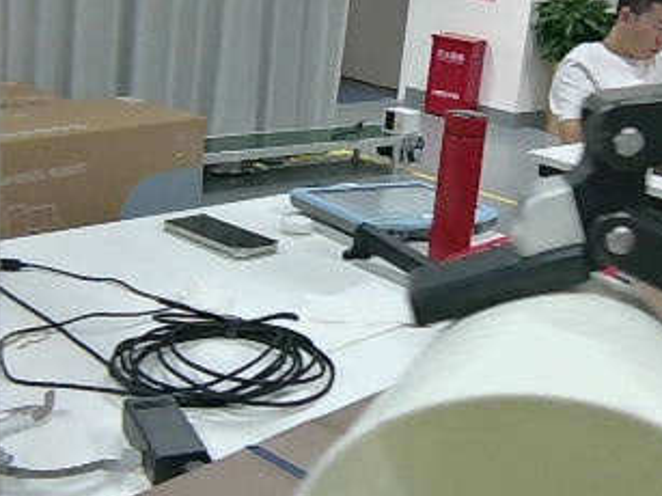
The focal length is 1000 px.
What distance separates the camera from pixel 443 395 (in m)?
0.158

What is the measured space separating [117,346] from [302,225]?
493mm

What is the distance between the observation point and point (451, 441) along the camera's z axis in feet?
0.653

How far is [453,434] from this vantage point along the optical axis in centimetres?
19.9

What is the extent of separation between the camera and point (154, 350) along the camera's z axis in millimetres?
1079

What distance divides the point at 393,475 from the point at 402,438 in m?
0.011

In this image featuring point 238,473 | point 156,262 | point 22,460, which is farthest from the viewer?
point 156,262

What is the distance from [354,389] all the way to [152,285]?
34.2 cm

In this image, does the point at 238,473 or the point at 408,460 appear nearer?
the point at 408,460

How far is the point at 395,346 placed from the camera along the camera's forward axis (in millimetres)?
1168

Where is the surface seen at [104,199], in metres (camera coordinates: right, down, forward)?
(-0.696, -0.153, 3.213)

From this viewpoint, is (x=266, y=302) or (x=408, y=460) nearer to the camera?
(x=408, y=460)

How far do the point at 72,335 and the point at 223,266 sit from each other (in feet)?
0.949

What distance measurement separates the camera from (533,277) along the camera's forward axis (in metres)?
0.198

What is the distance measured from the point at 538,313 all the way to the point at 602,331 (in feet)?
0.043

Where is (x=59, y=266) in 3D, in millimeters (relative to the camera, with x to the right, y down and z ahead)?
(-336, 22, 1304)

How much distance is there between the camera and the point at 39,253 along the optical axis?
52.70 inches

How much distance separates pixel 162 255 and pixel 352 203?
34.7cm

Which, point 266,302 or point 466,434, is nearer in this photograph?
point 466,434

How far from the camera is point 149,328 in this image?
1.146m

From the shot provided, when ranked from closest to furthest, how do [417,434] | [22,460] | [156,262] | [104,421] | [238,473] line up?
[417,434], [238,473], [22,460], [104,421], [156,262]

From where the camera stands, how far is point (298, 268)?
138.1 cm

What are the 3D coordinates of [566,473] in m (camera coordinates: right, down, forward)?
(0.047, 0.046, 0.200)
